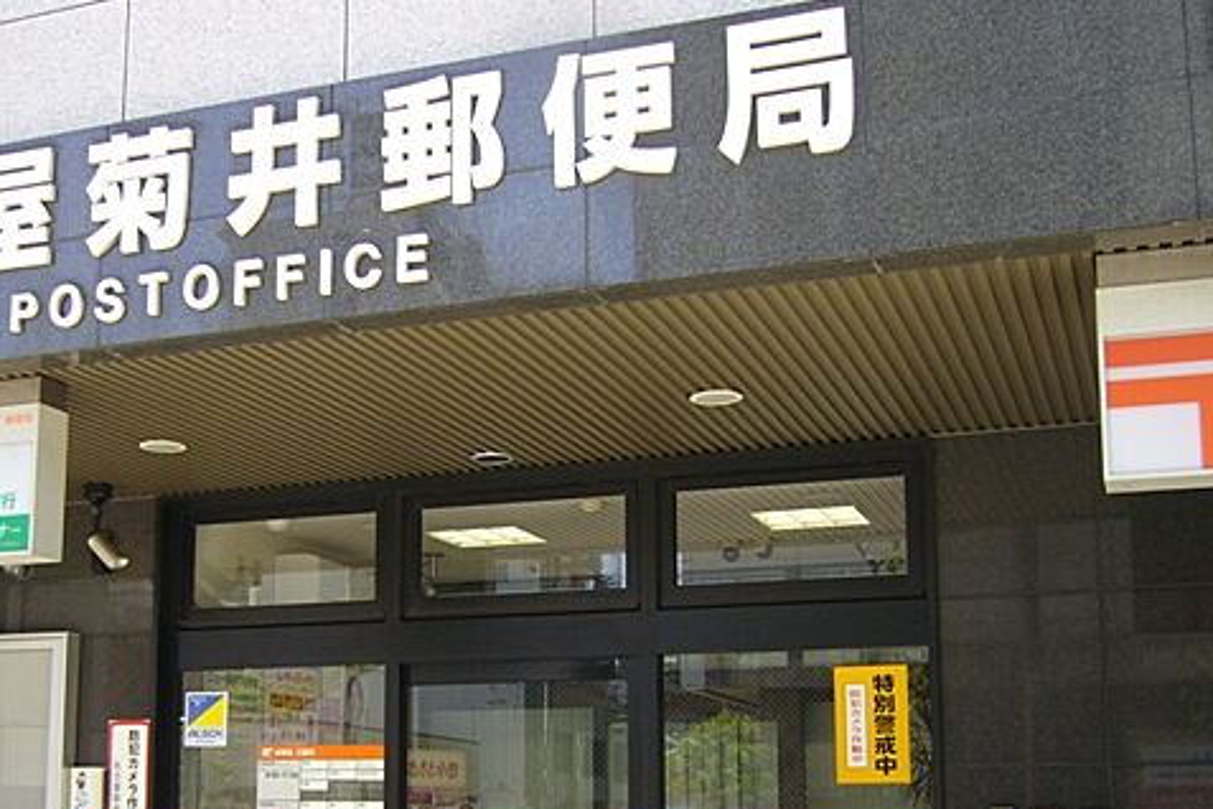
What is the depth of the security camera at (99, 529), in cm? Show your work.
Edges: (91, 481), (114, 573)
True span ≈ 38.1 cm
Span in the image = √((114 - 91)² + (573 - 481)²) = 95 px
Focal length ≈ 1640 px
Depth = focal length · true span / span in the image = 1640 · 38.1 / 95 = 657.7 cm
